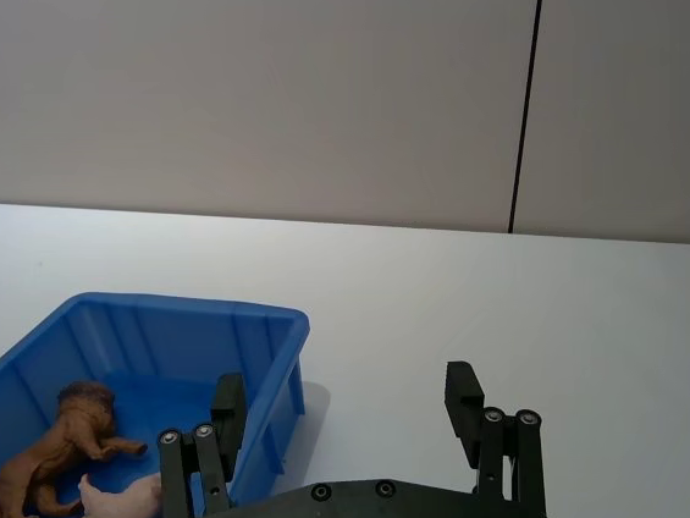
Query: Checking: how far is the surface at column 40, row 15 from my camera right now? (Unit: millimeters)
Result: ~502 mm.
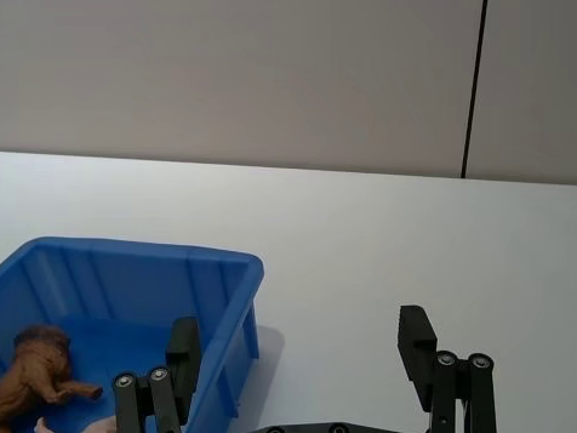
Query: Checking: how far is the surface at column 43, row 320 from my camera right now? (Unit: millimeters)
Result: ~344 mm.
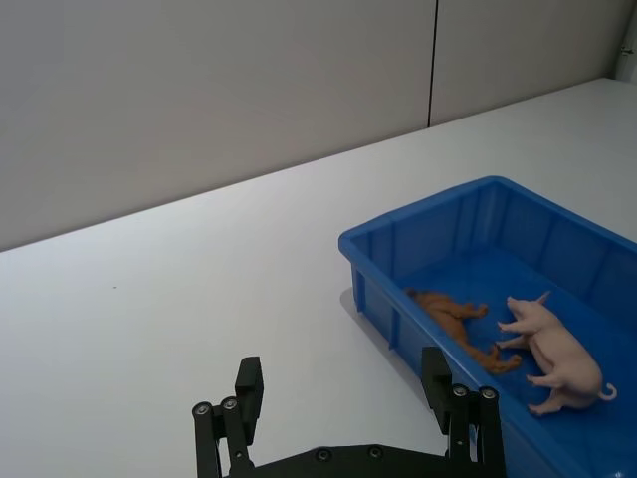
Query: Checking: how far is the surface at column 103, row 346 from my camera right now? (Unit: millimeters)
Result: ~316 mm.
